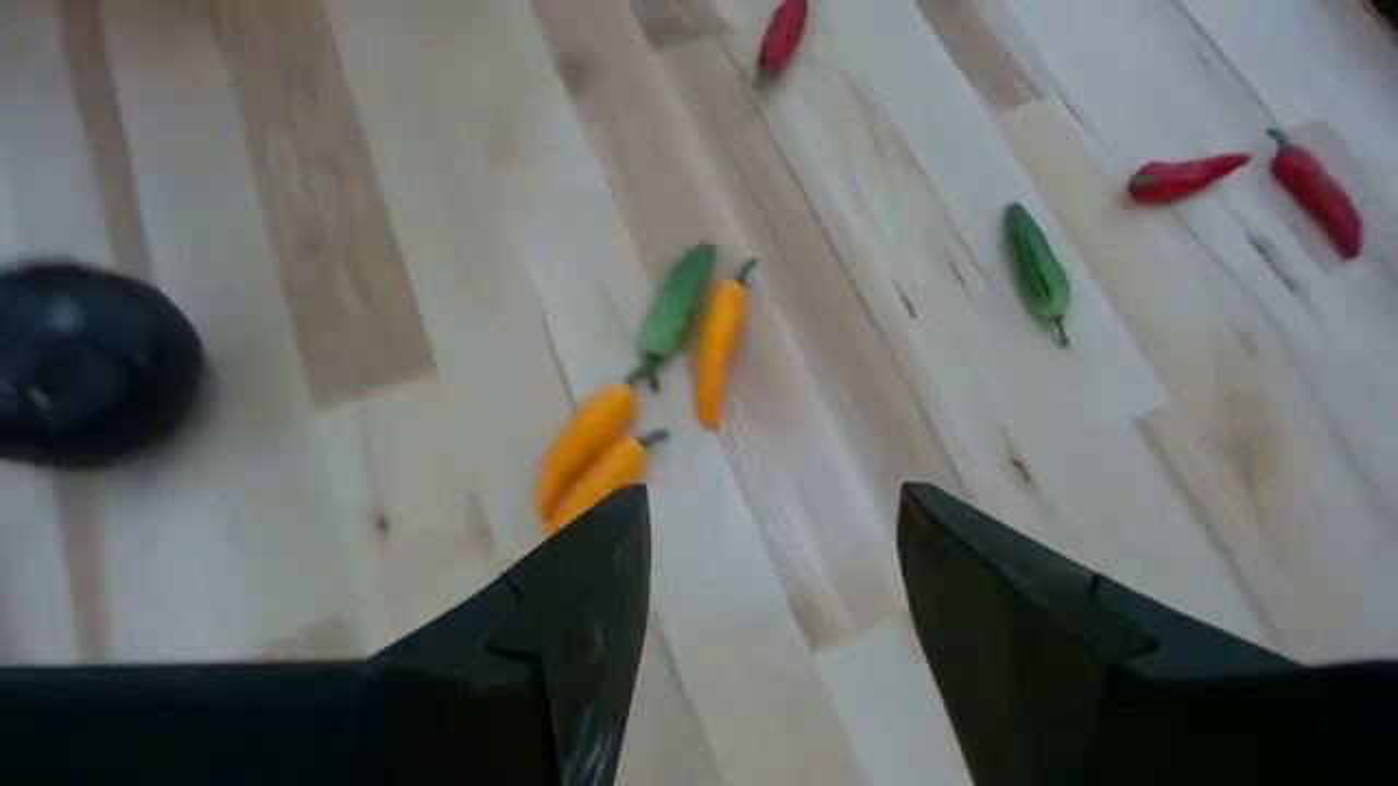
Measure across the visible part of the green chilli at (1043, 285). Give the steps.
Real size ≈ 5.6 cm
Opposite edges: (1006, 209), (1065, 328)
Size in pixels = sqrt((1065 - 1006)^2 + (328 - 209)^2) = 133 px
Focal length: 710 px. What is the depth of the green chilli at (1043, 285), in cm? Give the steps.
Depth = focal length * real size / size in pixels = 710 * 5.6 / 133 = 29.9 cm
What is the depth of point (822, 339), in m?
0.278
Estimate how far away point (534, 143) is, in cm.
30.1
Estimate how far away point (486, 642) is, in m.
0.061
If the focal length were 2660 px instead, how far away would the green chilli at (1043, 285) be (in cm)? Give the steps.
Depth = focal length * real size / size in pixels = 2660 * 5.6 / 133 = 112.0 cm
